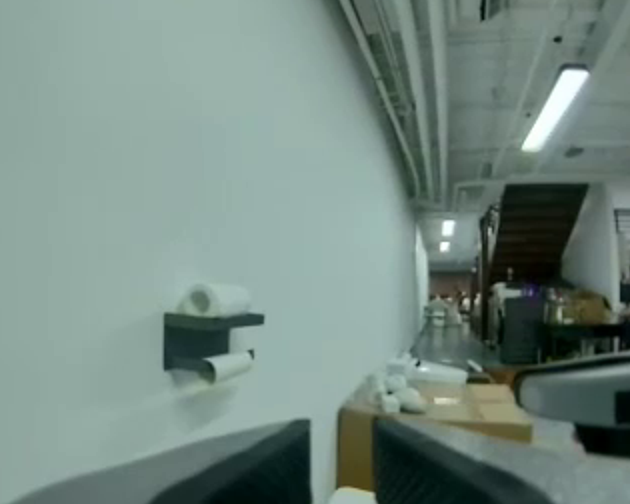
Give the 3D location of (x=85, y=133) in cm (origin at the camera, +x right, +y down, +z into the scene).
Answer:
(-30.4, -16.1, 33.7)

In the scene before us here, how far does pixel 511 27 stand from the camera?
1483 millimetres

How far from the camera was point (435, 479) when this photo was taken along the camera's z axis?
60mm

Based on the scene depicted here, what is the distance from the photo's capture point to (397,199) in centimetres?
286.3

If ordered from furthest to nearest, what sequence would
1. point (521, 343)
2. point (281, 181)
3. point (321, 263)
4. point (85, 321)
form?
point (521, 343), point (321, 263), point (281, 181), point (85, 321)

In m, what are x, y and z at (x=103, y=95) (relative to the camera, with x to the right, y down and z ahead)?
(-0.298, -0.225, 0.356)

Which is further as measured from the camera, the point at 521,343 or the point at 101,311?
the point at 521,343

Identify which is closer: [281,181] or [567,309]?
[281,181]

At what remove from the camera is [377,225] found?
1.975 meters

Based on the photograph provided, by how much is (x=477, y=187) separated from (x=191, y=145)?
3968 mm

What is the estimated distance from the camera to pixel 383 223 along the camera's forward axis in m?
2.176

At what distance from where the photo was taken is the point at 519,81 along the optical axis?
6.351 ft

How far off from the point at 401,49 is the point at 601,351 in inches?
145.19

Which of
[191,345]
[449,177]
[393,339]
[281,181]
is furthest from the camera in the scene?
[449,177]

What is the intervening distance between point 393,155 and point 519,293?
237.8 cm

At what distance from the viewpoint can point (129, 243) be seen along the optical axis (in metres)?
0.405

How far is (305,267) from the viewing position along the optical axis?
0.968 meters

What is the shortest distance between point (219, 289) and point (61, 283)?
8.66 inches

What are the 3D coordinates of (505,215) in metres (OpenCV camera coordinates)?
(2.629, -0.546, 3.763)

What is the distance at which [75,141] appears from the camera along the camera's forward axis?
1.066ft

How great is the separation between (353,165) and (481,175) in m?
2.904

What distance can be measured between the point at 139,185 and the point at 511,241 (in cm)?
474.3

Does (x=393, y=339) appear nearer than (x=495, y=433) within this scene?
No
